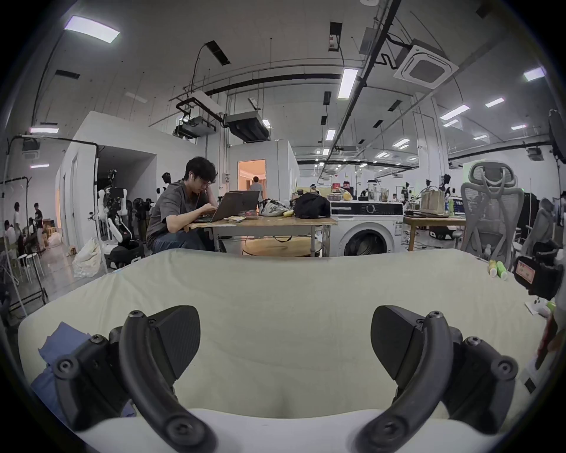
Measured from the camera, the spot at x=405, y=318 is 6 centimetres away.
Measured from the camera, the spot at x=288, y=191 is 590 centimetres away.
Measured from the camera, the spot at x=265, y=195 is 595 centimetres away.
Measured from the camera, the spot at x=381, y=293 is 45 centimetres away.
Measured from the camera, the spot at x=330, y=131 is 571 centimetres away.
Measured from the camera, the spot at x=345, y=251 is 118 centimetres away.
